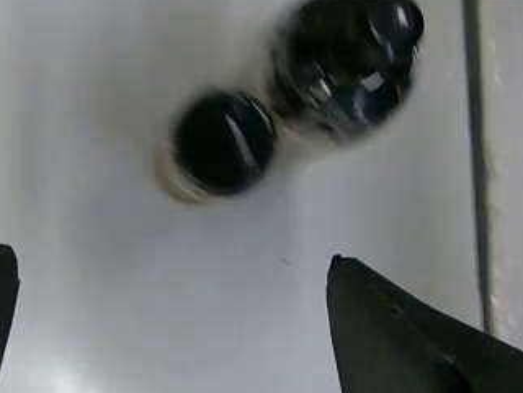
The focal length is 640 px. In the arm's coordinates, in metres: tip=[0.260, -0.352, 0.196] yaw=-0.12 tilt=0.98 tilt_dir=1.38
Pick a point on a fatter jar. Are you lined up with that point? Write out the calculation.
Fatter jar: pixel (345, 67)
Spot straight below the gripper: (146, 261)
Error right in the picture ≈ 0.066 m
Error up in the picture ≈ 0.068 m
Picture right, in the arm's axes = (cos(yaw), sin(yaw)) = (cos(-0.12), sin(-0.12)) = (0.993, -0.120)
Picture up, in the arm's axes = (-sin(yaw), cos(yaw)) = (0.120, 0.993)
Move = error right × picture right + error up × picture up = 0.066 × (0.993, -0.120) + 0.068 × (0.120, 0.993) = (0.074, 0.060) m
Goal = tip + move = (0.260, -0.352) + (0.074, 0.060) = (0.334, -0.292) m
Distance to move = √(0.074² + 0.060²) = 0.095 m
Lined up (within 0.02 m)? 0.095 ≥ 0.02, so no
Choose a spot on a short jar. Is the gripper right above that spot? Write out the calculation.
Short jar: pixel (221, 141)
Spot straight below the gripper: (146, 261)
Error right in the picture ≈ 0.024 m
Error up in the picture ≈ 0.044 m
Picture right, in the arm's axes = (cos(yaw), sin(yaw)) = (cos(-0.12), sin(-0.12)) = (0.993, -0.120)
Picture up, in the arm's axes = (-sin(yaw), cos(yaw)) = (0.120, 0.993)
Move = error right × picture right + error up × picture up = 0.024 × (0.993, -0.120) + 0.044 × (0.120, 0.993) = (0.029, 0.041) m
Goal = tip + move = (0.260, -0.352) + (0.029, 0.041) = (0.289, -0.311) m
Distance to move = √(0.029² + 0.041²) = 0.050 m
Lined up (within 0.02 m)? 0.050 ≥ 0.02, so no
